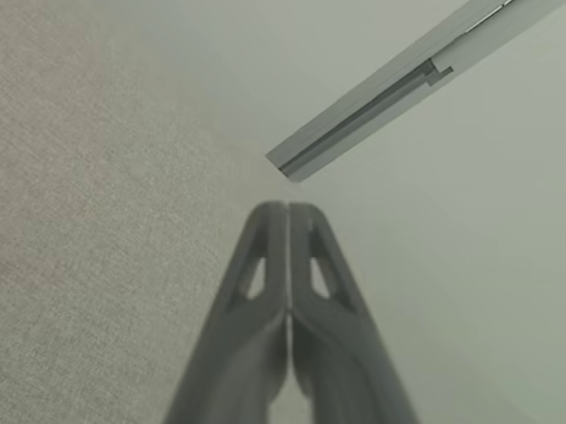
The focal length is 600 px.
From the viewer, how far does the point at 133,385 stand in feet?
0.763

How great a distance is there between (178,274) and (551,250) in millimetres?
732

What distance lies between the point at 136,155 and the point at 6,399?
0.153 metres

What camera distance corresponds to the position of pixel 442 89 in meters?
0.742

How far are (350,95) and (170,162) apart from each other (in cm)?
44.7

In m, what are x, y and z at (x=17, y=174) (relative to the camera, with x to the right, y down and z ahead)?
(-0.108, -0.015, 0.245)

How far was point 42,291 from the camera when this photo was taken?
0.224 meters

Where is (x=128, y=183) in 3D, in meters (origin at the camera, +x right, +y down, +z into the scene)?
(-0.076, -0.014, 0.298)

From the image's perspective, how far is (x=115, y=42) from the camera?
0.373 meters

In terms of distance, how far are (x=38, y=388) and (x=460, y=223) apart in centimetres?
73.3

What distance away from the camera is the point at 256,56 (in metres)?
0.717

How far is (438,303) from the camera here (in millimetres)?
938

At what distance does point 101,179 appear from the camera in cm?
28.4

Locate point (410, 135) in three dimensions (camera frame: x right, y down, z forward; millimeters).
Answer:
(169, -100, 780)

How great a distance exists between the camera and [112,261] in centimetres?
26.0

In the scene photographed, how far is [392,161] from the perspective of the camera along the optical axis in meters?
0.802

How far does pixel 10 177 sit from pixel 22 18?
0.374 ft

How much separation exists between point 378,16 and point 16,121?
517 mm
